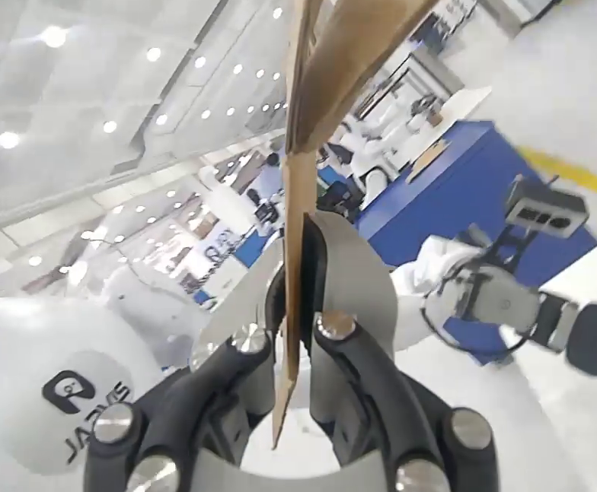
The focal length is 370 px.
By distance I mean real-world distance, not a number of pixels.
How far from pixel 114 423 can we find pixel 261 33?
23.290 ft

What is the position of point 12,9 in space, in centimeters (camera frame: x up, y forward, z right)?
(207.2, 286.0, -248.5)

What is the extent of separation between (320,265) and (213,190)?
603.3cm

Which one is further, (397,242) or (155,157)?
(155,157)

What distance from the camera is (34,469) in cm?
20.6

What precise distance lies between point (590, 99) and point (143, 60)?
4.689 metres

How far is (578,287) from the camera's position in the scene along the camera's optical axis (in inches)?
24.60

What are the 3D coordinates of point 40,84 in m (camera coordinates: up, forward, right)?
(1.691, 3.537, -2.663)

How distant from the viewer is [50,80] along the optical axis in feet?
11.832

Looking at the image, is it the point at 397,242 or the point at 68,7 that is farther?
the point at 68,7

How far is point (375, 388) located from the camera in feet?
0.247

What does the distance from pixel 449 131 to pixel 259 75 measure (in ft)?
18.404

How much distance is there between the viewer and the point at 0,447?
0.663ft

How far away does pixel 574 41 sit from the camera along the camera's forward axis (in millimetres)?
3417

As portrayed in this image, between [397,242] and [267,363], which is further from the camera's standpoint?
[397,242]

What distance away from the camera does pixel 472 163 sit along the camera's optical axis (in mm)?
1195

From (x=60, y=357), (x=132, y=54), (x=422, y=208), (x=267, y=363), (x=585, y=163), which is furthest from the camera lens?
(x=132, y=54)

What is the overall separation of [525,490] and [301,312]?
1.754 ft

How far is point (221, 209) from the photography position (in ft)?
19.132

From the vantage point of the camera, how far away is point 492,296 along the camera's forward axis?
13.51 inches

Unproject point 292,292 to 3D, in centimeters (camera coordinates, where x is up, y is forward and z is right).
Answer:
(-1.3, 10.9, 0.0)

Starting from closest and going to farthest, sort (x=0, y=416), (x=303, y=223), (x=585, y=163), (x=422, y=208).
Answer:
(x=303, y=223) → (x=0, y=416) → (x=422, y=208) → (x=585, y=163)

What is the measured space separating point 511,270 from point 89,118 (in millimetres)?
5186
